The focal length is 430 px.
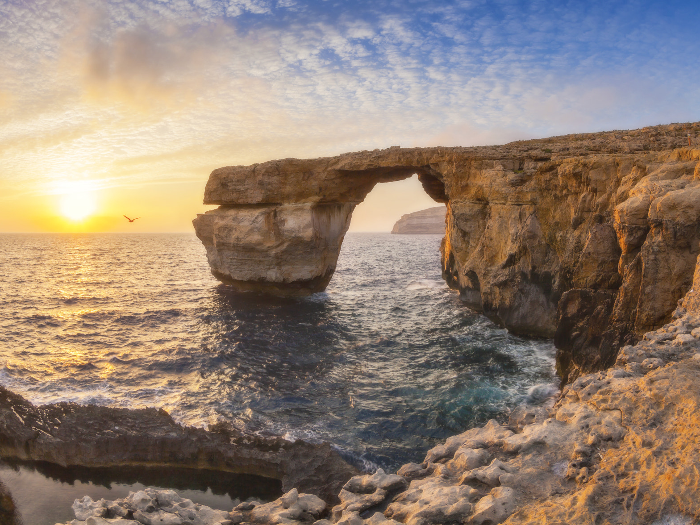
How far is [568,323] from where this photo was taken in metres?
13.3

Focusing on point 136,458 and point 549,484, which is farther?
point 136,458

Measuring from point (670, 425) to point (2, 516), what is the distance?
508 inches

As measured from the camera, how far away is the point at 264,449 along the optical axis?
10949 millimetres

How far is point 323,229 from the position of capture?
2698cm

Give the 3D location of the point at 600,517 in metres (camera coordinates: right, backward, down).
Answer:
(2.41, -4.27, 2.46)

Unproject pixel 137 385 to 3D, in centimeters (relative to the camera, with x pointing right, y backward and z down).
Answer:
(-741, -1490, 427)

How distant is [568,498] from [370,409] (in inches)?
343

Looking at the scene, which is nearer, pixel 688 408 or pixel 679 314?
pixel 688 408

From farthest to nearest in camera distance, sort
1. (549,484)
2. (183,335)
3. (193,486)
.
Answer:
(183,335)
(193,486)
(549,484)

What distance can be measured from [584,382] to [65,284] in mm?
40138

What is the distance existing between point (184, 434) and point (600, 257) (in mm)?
12527

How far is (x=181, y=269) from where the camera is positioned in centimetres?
4660

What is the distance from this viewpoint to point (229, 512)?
6.07 metres

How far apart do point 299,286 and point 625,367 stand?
73.0ft

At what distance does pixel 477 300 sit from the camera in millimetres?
23418

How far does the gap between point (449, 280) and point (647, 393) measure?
25.7 meters

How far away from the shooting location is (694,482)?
4321 millimetres

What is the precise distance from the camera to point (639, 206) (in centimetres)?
1063

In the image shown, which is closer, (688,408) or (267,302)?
(688,408)

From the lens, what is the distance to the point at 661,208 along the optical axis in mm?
10027

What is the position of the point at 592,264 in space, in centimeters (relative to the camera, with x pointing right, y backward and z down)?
(696, -1272, 4)

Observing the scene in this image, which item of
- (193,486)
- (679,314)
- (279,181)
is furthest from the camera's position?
(279,181)
